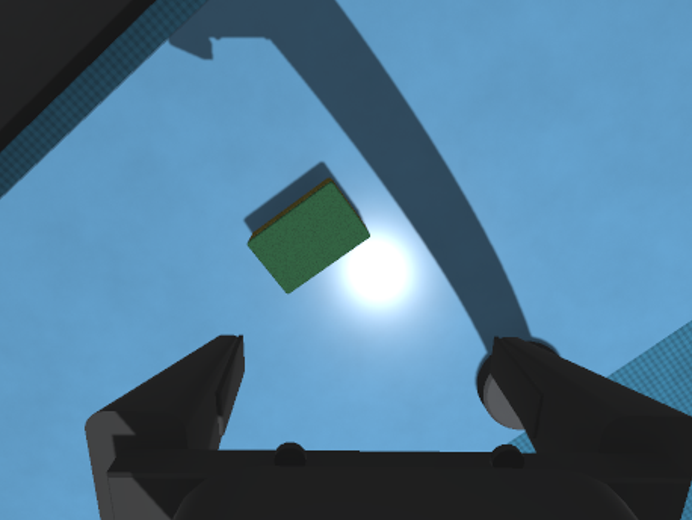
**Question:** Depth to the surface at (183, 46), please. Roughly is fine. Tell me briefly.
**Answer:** Close to 0.32 metres.

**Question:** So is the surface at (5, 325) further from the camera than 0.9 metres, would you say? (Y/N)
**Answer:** N.

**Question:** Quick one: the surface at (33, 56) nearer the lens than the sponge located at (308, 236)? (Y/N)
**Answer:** N.

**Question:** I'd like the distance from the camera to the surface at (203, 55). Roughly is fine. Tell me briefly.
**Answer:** Estimated at 0.33 metres.

